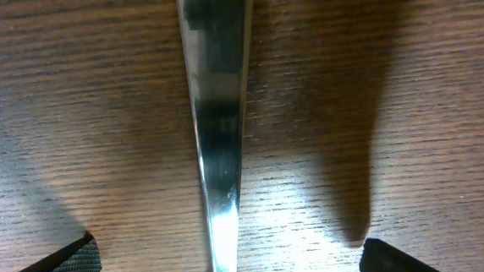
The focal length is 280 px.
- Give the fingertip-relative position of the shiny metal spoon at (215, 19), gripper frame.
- 0.1 inches left, 2.8 inches up and 0.2 inches back from the fingertips.
